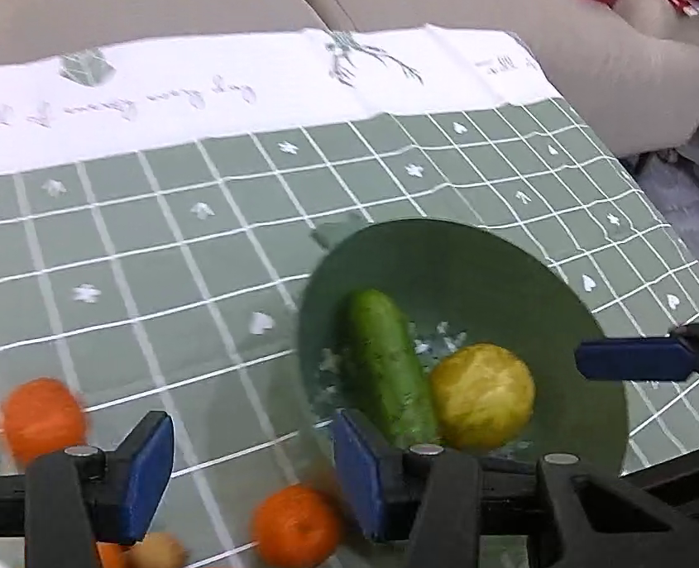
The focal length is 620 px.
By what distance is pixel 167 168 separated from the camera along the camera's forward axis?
0.440m

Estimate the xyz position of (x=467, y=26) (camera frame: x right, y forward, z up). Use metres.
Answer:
(0.165, 0.758, 0.336)

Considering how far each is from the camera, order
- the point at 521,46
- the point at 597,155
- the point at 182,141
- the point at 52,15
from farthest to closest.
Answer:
the point at 521,46 > the point at 597,155 > the point at 52,15 > the point at 182,141

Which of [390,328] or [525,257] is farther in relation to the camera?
[525,257]

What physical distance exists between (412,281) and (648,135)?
103.2cm

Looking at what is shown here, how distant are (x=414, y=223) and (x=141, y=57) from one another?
32.7cm

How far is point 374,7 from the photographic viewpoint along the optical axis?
71.7cm

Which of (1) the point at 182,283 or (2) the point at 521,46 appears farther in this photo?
(2) the point at 521,46

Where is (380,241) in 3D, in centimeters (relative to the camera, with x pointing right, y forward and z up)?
(1.8, 35.5, 2.4)

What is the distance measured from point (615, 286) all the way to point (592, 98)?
1.930 feet

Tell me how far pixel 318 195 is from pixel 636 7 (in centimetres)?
99.8

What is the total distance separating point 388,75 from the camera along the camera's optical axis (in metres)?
0.610

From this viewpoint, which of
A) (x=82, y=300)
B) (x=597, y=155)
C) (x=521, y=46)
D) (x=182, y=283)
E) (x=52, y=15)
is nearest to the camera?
(x=82, y=300)

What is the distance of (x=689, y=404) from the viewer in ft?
1.499

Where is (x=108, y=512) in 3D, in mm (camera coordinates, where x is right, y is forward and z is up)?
(-39, 91, -38)

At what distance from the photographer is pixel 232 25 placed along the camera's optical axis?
23.46 inches

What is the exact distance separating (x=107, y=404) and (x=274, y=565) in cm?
12.7

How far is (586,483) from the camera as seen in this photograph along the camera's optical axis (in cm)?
9.1

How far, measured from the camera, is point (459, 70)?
66.1 centimetres

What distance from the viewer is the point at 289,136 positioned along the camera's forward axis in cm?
50.4

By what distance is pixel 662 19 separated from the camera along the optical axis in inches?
42.27

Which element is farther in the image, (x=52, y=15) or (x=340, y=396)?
(x=52, y=15)

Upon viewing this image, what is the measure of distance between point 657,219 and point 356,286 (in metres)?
0.409
